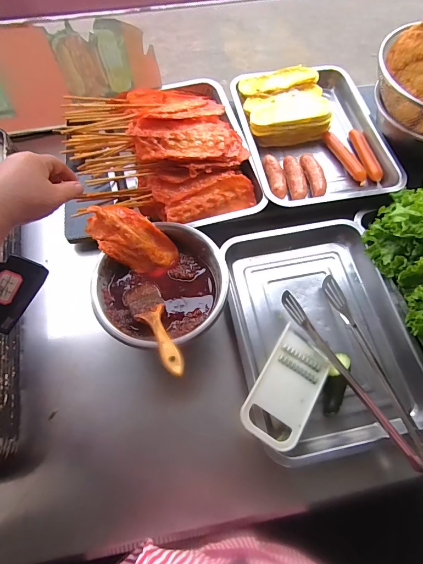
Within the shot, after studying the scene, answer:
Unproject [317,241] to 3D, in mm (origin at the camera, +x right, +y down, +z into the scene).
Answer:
(190, -74, 609)

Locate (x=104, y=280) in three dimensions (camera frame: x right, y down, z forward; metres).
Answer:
(-0.162, -0.002, 0.511)

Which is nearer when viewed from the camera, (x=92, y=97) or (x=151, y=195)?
(x=151, y=195)

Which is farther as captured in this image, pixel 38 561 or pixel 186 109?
pixel 186 109

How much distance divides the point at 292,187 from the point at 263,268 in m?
0.154

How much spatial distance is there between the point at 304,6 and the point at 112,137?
244.6cm

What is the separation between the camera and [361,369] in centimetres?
51.9

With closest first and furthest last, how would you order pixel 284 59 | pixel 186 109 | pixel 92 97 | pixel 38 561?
1. pixel 38 561
2. pixel 186 109
3. pixel 92 97
4. pixel 284 59

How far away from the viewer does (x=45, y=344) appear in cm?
53.9

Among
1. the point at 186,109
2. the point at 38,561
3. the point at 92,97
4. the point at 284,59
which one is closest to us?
the point at 38,561

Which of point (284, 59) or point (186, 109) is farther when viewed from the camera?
point (284, 59)

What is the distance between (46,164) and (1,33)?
42.5cm

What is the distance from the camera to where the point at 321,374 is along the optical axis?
18.95 inches

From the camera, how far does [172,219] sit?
556mm

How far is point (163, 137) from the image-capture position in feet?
1.752

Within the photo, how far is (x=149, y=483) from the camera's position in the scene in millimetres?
487

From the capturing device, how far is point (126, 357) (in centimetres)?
53.6

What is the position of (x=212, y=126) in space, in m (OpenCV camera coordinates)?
(0.001, -0.261, 0.570)

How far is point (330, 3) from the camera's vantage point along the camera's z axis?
7.034 feet

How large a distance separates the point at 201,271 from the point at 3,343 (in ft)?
0.981

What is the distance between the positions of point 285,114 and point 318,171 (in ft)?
0.462

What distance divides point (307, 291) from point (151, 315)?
271mm

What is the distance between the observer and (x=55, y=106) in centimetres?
73.2
